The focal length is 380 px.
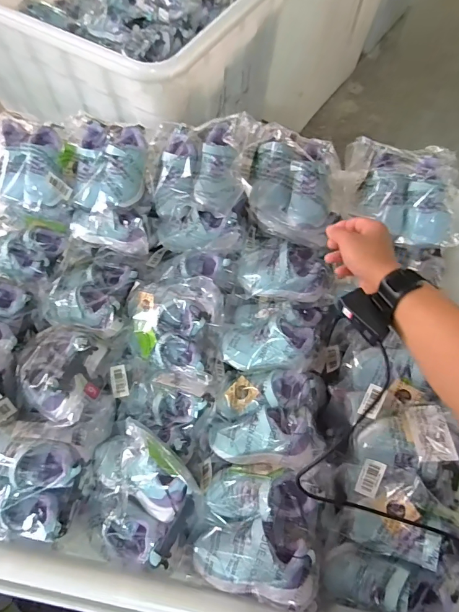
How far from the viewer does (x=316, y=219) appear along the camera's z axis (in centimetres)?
65.3

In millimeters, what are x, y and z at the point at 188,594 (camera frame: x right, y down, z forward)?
(-52, 365, 454)

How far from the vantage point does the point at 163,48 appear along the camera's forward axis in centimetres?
120.7

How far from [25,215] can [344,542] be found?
773mm

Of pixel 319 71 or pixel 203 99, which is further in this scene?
pixel 319 71

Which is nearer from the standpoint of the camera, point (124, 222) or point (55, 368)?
point (55, 368)

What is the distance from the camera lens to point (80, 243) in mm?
725

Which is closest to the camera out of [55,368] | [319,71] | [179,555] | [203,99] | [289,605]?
[289,605]

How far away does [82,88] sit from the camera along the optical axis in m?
1.141

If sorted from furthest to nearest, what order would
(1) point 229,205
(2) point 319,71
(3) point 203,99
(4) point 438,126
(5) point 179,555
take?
(4) point 438,126 → (2) point 319,71 → (3) point 203,99 → (1) point 229,205 → (5) point 179,555

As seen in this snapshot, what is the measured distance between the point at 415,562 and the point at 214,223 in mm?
579

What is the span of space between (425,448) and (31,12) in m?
1.720

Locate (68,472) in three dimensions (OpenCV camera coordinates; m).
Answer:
(-0.216, 0.224, 0.486)

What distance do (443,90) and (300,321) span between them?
5.471 ft

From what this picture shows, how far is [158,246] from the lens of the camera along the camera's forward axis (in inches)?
28.48

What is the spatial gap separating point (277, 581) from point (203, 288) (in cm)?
40.5

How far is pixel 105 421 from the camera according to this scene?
1.857ft

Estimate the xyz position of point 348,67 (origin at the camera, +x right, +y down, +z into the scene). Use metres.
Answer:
(0.544, -1.094, 1.847)

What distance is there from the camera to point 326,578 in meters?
0.481

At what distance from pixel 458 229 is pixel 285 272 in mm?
304

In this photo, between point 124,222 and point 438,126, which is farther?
point 438,126

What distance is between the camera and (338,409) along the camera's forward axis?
1.978 feet

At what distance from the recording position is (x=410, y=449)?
0.525 m
